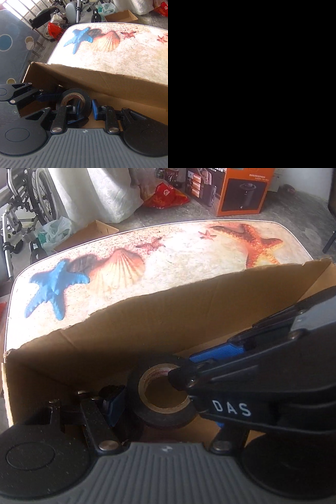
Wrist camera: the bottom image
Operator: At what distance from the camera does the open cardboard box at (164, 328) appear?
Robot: 0.149 meters
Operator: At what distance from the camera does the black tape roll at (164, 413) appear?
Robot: 0.158 meters
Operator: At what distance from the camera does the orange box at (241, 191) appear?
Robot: 0.920 meters
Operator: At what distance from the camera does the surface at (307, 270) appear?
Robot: 0.143 meters
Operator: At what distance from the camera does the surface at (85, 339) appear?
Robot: 0.120 meters
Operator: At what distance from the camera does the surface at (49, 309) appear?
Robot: 0.232 meters
